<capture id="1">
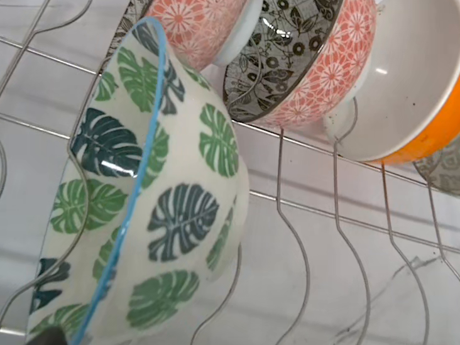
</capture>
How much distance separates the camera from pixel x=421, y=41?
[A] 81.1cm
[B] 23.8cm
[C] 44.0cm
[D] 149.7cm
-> B
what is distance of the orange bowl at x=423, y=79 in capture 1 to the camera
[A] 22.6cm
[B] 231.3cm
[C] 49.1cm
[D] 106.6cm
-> A
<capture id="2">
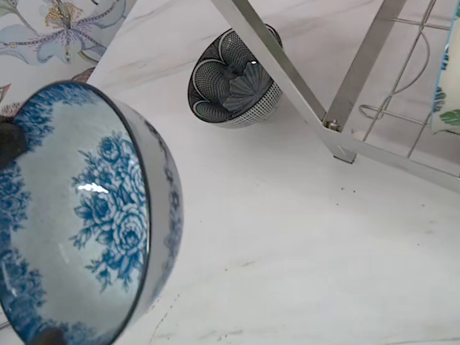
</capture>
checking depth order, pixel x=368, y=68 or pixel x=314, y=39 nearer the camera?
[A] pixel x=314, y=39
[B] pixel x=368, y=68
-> B
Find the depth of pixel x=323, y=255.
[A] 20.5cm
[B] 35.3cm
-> B
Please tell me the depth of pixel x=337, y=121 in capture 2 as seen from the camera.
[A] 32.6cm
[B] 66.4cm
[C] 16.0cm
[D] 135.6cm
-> A
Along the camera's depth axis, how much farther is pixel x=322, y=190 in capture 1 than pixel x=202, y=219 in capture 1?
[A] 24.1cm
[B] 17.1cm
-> B
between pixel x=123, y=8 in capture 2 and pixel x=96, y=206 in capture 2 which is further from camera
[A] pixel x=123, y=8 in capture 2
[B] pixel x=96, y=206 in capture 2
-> A
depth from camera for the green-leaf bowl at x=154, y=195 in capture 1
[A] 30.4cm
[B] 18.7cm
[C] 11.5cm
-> C
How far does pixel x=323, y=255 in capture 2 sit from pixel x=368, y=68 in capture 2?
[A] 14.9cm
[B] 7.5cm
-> A
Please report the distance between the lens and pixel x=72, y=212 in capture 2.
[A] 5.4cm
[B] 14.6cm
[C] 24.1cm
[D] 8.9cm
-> C
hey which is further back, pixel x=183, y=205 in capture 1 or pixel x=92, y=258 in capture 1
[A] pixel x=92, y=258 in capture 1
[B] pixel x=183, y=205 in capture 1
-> A
